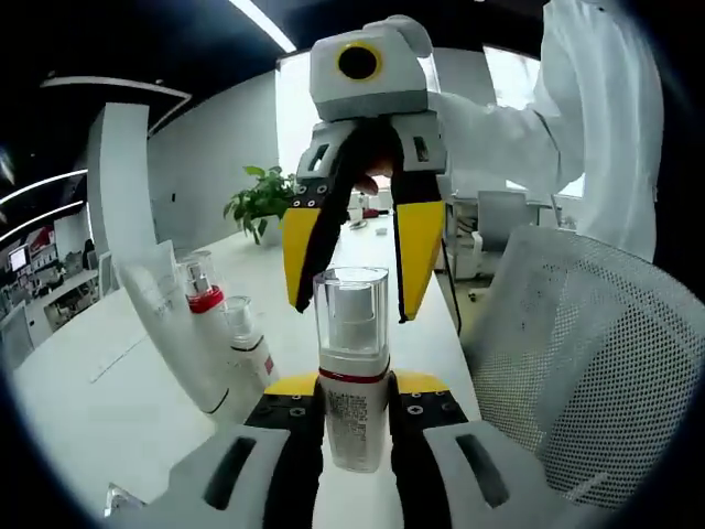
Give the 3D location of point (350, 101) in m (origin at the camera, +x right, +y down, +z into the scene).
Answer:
(-0.004, -0.107, 0.127)

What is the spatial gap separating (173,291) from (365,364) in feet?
0.531

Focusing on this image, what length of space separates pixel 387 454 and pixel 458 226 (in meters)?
2.173

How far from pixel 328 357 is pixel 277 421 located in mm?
37

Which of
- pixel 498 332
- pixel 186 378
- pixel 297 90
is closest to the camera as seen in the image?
pixel 186 378

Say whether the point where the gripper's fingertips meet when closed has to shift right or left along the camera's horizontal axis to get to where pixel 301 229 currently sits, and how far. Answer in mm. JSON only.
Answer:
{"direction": "left", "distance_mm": 24}

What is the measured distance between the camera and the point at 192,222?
2577 millimetres

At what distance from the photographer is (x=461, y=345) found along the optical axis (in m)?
0.278

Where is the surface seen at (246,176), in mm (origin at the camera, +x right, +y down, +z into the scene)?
(-1290, -1027, 2364)

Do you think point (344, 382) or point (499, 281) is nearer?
point (344, 382)

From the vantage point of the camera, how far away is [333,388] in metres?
0.093

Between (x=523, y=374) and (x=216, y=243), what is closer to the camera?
(x=523, y=374)

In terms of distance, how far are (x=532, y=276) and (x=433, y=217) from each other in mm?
180

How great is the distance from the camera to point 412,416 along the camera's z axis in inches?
2.58

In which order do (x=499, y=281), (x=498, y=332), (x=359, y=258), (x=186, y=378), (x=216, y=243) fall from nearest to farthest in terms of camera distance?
(x=186, y=378) < (x=498, y=332) < (x=499, y=281) < (x=359, y=258) < (x=216, y=243)

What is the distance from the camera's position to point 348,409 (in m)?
0.091

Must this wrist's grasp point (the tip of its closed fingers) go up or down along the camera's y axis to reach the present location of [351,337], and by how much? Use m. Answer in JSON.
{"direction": "up", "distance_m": 0.022}

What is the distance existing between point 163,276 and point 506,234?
74.50 inches

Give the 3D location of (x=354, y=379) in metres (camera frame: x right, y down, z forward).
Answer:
(-0.001, 0.048, 0.090)

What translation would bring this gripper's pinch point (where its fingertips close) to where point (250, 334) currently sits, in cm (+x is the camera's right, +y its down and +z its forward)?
(-9.2, 1.1, 6.1)

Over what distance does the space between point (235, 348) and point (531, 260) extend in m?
0.303

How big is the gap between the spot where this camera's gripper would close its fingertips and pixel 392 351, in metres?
0.181

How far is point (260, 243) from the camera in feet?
3.021

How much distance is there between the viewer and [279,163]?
230.0 centimetres

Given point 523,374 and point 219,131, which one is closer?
point 523,374

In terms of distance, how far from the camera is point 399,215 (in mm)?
95

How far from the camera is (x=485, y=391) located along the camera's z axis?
0.197 meters
